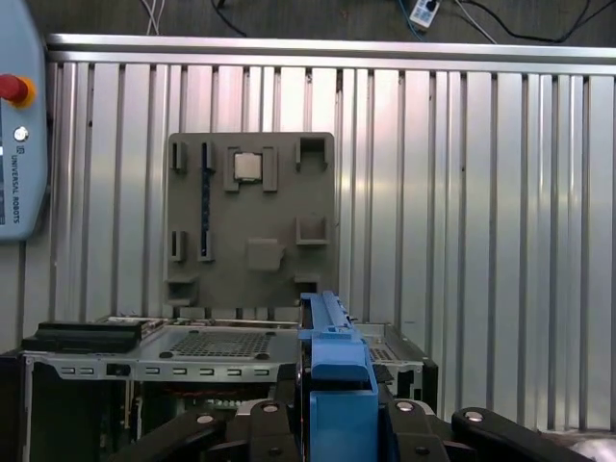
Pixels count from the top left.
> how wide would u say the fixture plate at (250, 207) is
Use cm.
21.5 cm
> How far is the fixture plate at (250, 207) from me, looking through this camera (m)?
0.475 m
